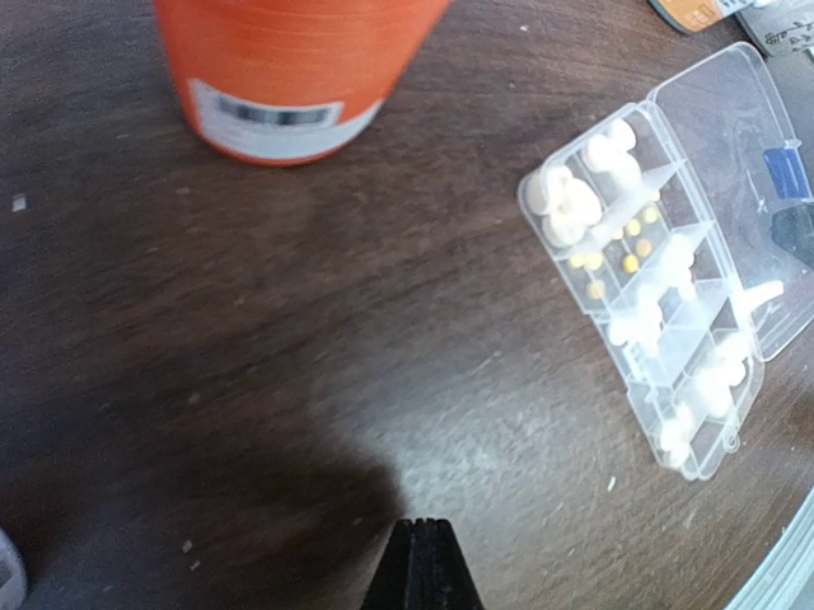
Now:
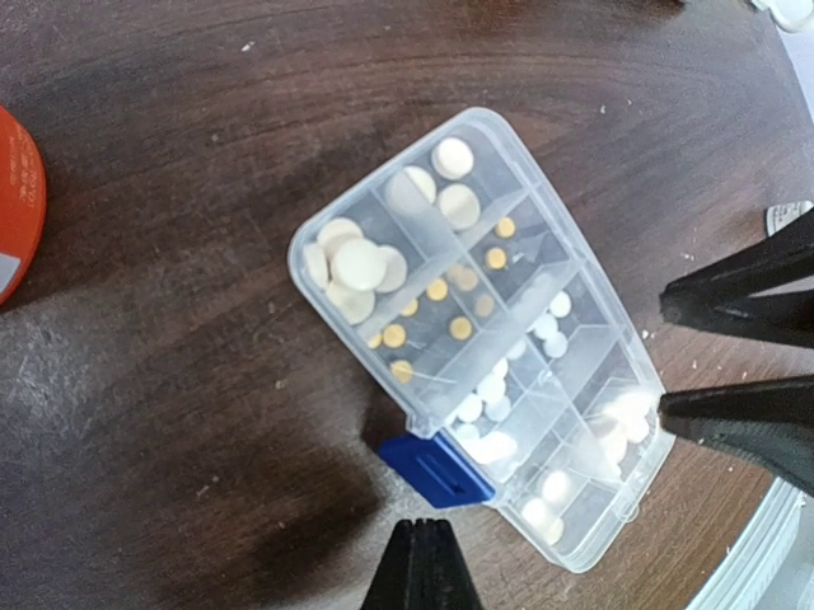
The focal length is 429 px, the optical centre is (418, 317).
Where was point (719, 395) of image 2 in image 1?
on the gripper
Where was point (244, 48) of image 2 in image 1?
[522, 28]
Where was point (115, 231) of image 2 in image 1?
[439, 129]
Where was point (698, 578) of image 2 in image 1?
[762, 549]
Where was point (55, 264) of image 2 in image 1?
[380, 139]
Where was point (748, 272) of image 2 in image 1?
moved
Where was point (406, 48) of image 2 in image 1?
[617, 61]
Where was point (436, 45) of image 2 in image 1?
[633, 63]
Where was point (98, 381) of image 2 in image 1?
[412, 247]
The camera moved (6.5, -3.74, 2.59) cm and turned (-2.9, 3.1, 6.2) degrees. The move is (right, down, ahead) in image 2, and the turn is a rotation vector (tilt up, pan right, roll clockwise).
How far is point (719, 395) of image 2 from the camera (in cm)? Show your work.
Same point in image 1: it moves with the camera, so can't triangulate
Estimated depth ≈ 8.1 cm
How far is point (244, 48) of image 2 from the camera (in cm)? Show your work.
Same point in image 1: (522, 28)
Lens distortion: too large to triangulate
Estimated depth ≈ 9.3 cm
